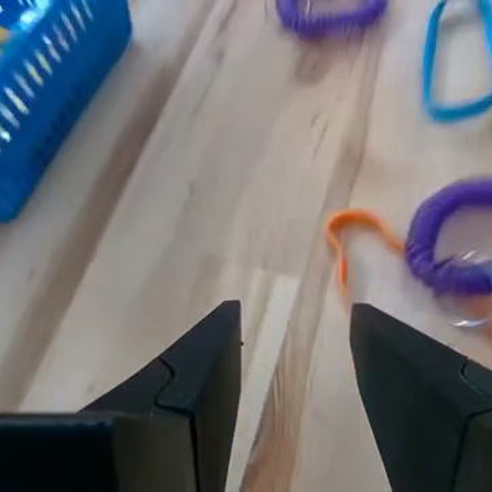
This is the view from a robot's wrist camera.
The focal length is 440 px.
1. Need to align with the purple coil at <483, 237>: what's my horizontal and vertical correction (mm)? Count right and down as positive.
[74, -4]
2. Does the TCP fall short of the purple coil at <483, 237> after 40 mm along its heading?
Yes.
